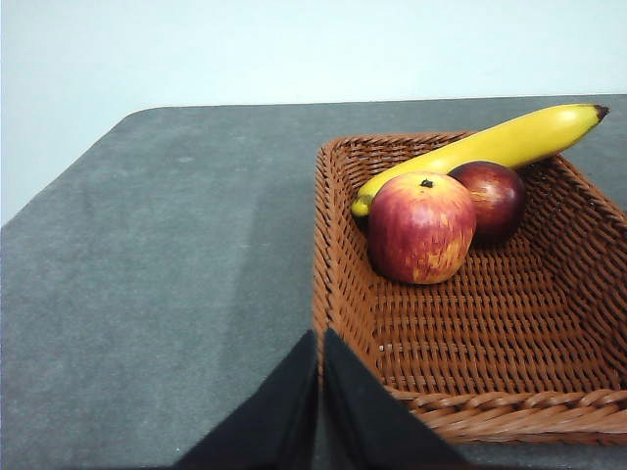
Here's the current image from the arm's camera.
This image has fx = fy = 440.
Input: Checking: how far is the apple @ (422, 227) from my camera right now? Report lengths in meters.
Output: 0.271 m
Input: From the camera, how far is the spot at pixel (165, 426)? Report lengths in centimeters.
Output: 23.0 cm
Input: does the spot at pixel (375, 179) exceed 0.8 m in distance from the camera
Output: No
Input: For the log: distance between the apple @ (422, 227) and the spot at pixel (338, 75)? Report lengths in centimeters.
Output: 46.1 cm
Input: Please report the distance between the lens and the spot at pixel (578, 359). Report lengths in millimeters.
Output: 252 mm
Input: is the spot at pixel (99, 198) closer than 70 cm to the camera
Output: Yes
